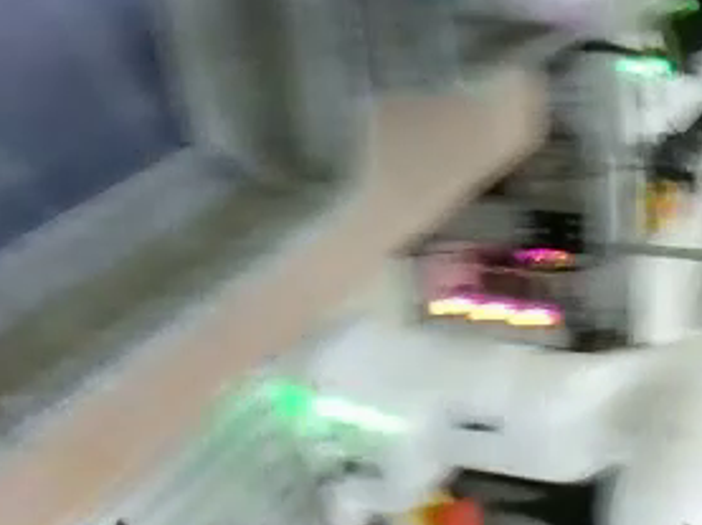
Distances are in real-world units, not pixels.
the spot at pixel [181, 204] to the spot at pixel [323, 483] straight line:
41.0 cm
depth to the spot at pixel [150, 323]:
37.8 cm
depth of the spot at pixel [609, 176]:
153.7 cm
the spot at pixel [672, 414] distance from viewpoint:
66.9 cm
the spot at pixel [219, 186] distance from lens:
49.0 cm
